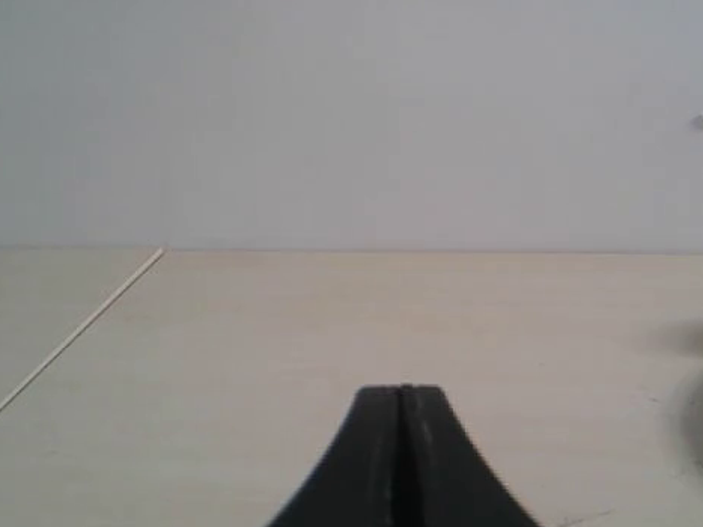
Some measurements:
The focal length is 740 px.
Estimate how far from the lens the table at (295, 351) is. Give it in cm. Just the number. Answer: 57
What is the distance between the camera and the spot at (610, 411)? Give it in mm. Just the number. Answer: 464
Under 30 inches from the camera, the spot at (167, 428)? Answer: Yes.
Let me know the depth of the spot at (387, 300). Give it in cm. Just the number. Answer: 63
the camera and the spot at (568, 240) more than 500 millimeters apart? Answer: Yes.
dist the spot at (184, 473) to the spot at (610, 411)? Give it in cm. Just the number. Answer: 27
